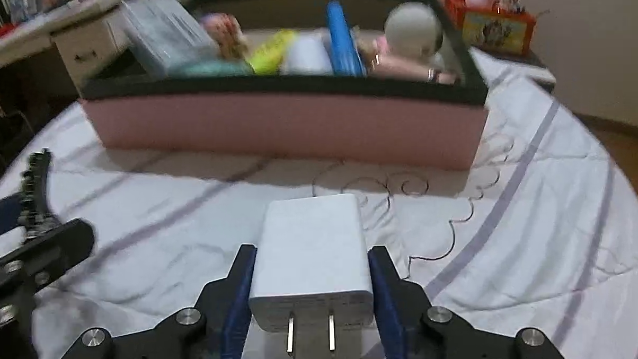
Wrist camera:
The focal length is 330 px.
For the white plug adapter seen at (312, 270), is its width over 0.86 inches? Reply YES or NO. YES
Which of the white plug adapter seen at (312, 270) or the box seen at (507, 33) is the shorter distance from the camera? white plug adapter
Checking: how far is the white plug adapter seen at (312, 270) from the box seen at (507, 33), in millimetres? 1217
